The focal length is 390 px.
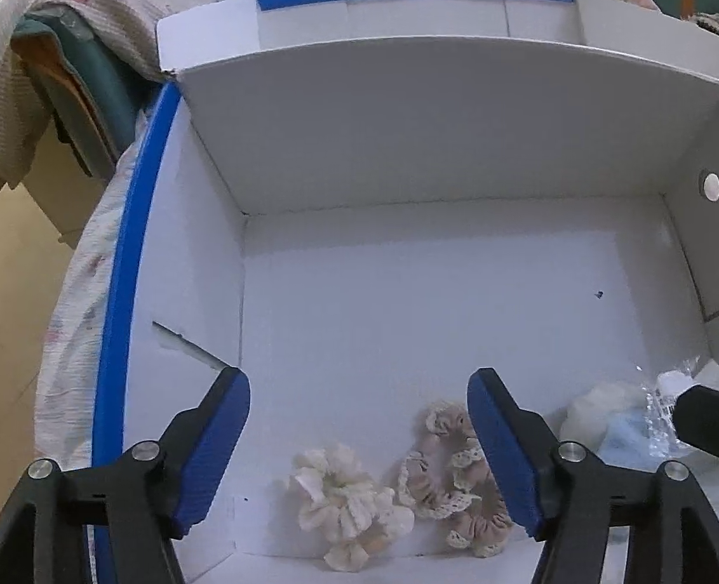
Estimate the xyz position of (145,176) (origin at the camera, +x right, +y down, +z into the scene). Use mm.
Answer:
(-82, -43, 129)

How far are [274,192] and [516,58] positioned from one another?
15.9 centimetres

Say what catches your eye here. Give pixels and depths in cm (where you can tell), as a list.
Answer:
- white cardboard box (427, 282): 23.0 cm
- cream scrunchie (347, 504): 16.3 cm
- beige lace-trimmed scrunchie (452, 478)

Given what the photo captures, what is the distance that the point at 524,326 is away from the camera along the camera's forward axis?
0.214 metres

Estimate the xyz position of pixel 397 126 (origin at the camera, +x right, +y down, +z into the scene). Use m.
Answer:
(0.020, -0.085, 0.188)

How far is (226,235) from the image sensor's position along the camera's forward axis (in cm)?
21.7

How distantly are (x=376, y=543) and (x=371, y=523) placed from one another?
11mm

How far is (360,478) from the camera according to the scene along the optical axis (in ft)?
0.593

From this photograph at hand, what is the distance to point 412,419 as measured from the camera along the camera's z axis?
20.1cm

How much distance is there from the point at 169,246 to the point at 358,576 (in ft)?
0.570

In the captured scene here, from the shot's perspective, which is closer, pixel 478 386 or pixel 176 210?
pixel 478 386

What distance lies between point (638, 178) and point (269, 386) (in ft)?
0.939

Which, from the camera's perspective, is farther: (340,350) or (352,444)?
(340,350)

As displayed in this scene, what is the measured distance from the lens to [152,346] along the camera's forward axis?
126 millimetres

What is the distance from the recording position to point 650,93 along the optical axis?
153 mm

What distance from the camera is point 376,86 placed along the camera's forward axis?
0.163 meters

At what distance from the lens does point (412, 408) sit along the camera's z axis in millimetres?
203

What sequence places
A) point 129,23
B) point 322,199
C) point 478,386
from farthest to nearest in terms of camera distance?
point 129,23
point 322,199
point 478,386
